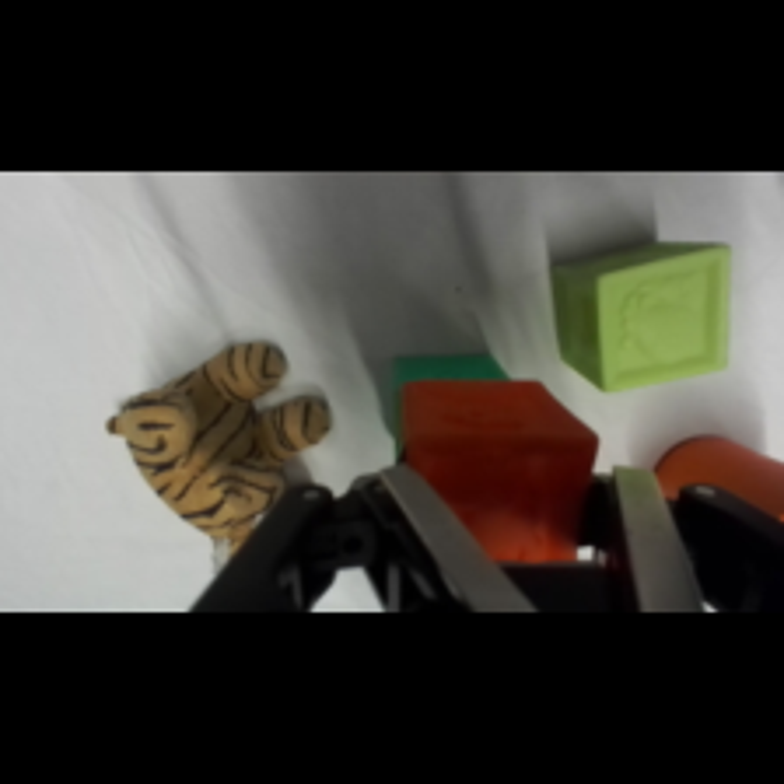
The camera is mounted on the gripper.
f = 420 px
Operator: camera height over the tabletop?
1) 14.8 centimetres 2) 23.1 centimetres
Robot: 2)
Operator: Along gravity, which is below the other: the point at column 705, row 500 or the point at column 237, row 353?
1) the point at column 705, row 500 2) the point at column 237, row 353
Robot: 2)
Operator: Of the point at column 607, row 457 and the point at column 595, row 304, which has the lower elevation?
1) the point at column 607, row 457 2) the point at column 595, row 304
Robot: 1)
